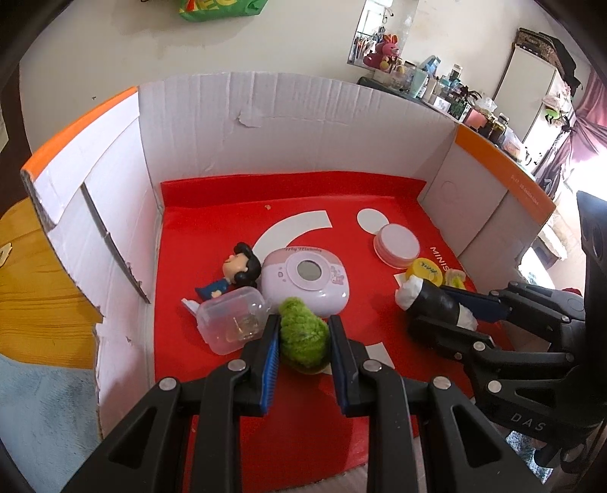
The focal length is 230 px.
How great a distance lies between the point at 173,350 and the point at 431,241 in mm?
229

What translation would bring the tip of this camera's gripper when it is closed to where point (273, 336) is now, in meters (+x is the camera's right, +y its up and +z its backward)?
(-0.013, 0.003, 0.032)

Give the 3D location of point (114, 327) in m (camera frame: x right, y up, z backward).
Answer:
(-0.086, -0.029, -0.077)

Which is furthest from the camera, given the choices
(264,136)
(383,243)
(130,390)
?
(383,243)

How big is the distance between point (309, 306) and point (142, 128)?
0.515 ft

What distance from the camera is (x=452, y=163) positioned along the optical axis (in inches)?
7.42

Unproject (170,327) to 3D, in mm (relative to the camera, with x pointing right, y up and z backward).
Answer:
(-77, -38, -115)

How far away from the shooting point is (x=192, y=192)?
0.161m

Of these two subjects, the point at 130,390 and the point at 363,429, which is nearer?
the point at 130,390

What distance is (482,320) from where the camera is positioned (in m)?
0.125

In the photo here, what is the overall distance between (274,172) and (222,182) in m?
0.042

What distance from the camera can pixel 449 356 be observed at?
10.3 cm

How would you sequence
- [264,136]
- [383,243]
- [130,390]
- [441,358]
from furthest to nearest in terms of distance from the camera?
[383,243], [264,136], [441,358], [130,390]

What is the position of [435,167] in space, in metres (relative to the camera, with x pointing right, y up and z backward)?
(0.140, 0.102, -0.205)

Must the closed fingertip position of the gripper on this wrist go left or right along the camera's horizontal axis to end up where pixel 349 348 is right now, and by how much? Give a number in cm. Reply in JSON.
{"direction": "right", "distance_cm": 1.9}

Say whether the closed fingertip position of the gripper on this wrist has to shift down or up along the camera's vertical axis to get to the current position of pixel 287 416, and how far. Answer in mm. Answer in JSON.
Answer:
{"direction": "down", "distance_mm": 42}

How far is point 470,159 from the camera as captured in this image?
0.164 m

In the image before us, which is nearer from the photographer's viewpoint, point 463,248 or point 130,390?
point 130,390

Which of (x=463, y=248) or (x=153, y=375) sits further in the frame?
(x=463, y=248)

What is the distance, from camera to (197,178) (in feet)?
0.511

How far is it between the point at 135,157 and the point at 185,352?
0.123 m

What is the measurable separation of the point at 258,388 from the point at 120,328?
74 mm

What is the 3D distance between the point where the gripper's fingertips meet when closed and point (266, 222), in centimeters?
8.7

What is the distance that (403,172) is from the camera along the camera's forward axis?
206mm

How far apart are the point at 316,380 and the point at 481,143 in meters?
0.235

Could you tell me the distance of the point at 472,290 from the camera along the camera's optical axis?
0.561 feet

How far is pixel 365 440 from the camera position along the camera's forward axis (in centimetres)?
9.3
